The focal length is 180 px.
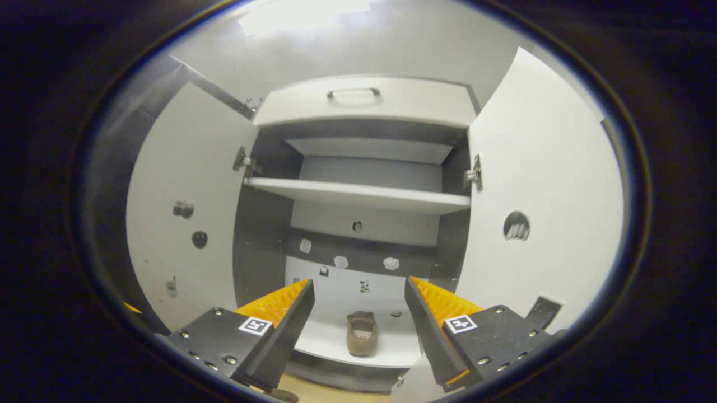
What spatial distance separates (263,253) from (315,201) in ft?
0.84

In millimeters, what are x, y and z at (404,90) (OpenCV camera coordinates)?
(94, -269, 295)

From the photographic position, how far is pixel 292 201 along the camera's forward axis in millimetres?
588

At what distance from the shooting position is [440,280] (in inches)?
15.10

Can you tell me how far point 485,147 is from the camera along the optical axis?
0.21 metres

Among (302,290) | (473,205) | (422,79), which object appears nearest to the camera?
(302,290)

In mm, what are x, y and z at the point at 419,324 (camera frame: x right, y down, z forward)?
(41, 92, 92)

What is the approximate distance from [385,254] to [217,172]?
1.660ft

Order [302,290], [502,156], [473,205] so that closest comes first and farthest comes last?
[302,290] < [502,156] < [473,205]

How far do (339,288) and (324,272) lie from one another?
77mm

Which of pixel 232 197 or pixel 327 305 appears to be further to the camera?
pixel 327 305

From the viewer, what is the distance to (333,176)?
585 mm

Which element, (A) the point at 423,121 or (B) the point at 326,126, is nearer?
(A) the point at 423,121

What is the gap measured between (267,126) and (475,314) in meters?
0.49

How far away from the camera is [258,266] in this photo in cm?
42.6

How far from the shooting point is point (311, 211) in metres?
0.59

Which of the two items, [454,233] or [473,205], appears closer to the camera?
[473,205]

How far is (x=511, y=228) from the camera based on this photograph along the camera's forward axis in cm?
14.3

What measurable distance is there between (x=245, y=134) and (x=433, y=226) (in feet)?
1.91

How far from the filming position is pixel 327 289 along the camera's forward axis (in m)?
0.54

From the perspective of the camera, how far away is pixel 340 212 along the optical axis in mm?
574

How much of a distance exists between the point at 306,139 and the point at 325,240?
35.6cm

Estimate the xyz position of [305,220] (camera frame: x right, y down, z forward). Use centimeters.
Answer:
(-18.3, 5.9, 58.7)
